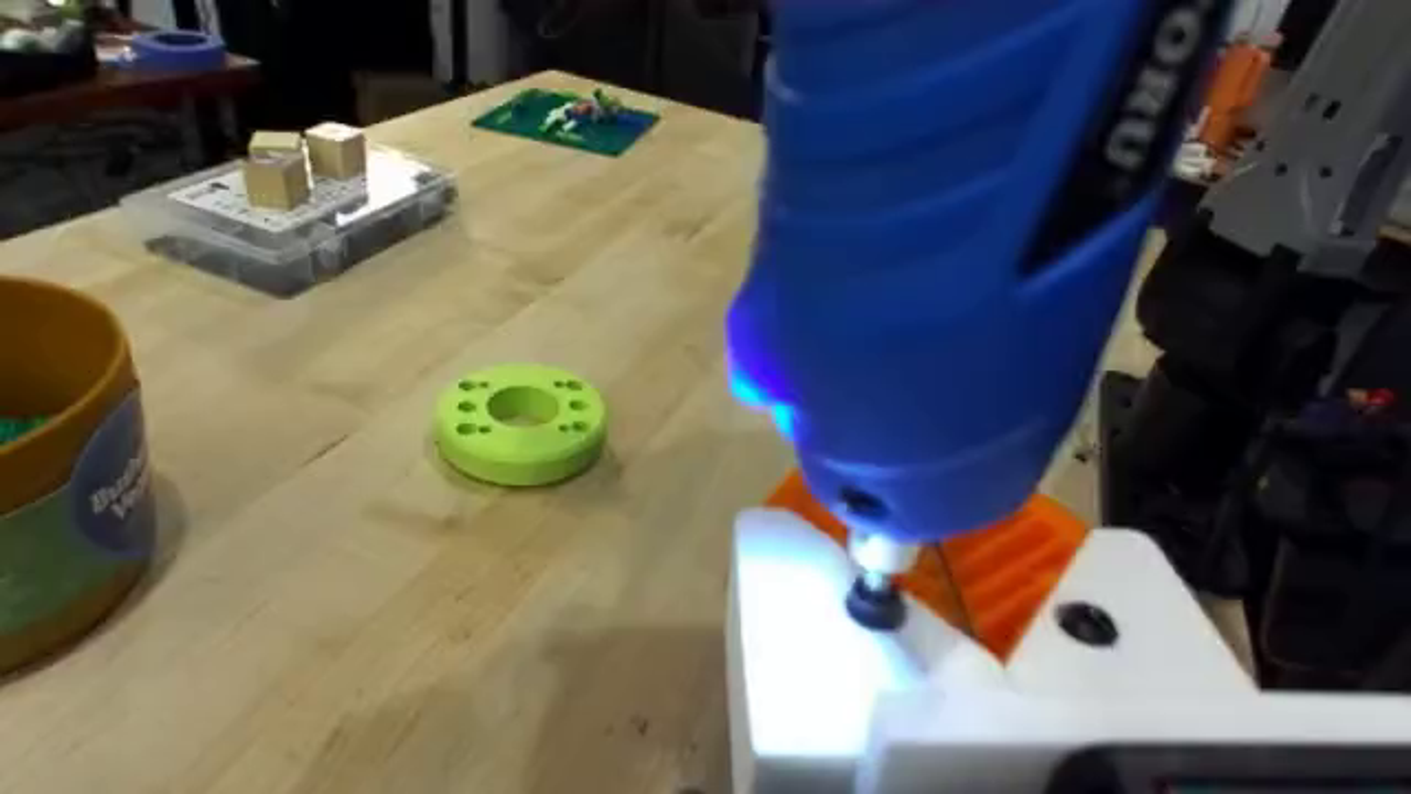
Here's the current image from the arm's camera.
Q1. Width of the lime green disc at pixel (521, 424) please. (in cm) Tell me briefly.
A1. Best guess: 8.5 cm.

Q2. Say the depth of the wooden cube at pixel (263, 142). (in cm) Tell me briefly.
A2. About 54.7 cm.

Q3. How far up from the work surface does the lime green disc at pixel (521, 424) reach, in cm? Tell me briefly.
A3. It's 2.1 cm tall.

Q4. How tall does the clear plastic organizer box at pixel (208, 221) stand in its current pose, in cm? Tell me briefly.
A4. It's 3.6 cm tall.

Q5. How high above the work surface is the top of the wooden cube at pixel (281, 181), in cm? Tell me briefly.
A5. Its top is 6.4 cm up.

